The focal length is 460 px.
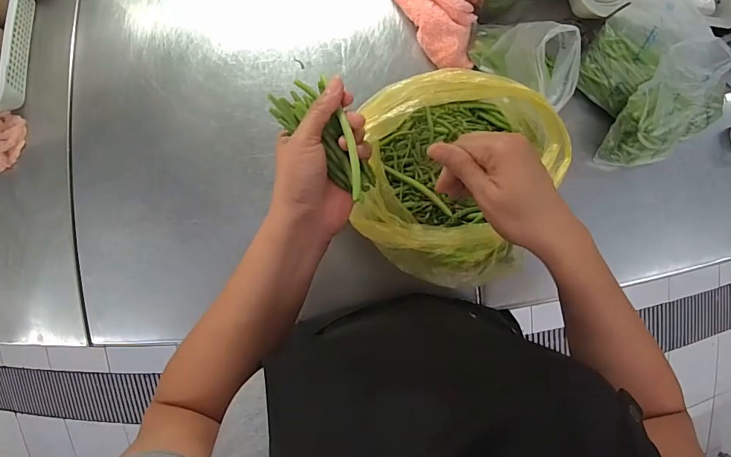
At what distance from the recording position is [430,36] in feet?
1.742

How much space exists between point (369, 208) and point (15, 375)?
193.1cm

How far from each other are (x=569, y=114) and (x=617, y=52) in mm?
125

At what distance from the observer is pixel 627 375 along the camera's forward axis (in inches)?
12.33

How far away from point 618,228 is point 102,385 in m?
1.776

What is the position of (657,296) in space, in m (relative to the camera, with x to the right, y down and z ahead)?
(1.116, 0.272, 1.490)

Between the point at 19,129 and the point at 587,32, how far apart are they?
865 millimetres

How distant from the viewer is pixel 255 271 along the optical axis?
1.224 feet

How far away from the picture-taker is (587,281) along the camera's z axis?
332mm

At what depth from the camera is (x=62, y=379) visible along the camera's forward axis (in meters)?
1.488

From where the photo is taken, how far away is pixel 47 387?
1.489 metres

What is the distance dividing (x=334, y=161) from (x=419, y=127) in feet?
0.538

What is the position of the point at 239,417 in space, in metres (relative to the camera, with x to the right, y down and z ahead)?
(-0.079, 0.118, 0.262)

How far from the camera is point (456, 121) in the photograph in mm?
518

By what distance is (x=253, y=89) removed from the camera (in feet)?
1.838

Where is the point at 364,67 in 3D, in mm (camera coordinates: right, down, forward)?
(-2, -208, 571)

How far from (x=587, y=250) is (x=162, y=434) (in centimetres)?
37.7

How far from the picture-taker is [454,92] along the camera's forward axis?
441 millimetres
